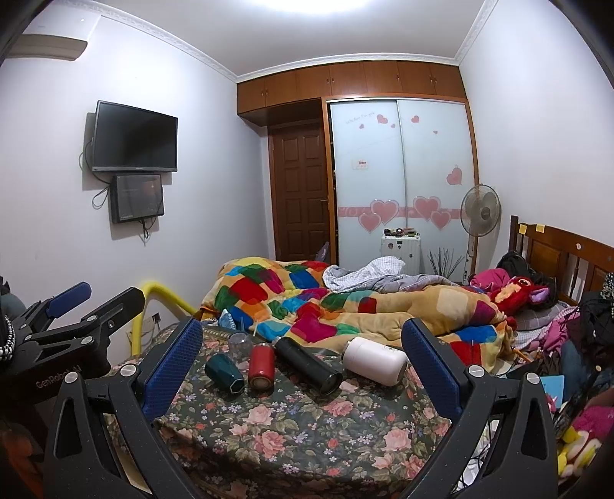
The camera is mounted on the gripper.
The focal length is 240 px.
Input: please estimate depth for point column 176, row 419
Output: roughly 37.2 centimetres
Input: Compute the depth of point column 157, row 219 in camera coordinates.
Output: roughly 147.1 centimetres
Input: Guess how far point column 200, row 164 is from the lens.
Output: roughly 190.6 centimetres
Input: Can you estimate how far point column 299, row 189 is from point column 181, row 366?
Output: roughly 307.7 centimetres
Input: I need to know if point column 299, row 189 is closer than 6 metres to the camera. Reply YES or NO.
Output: YES
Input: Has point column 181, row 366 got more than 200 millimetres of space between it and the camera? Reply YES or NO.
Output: NO
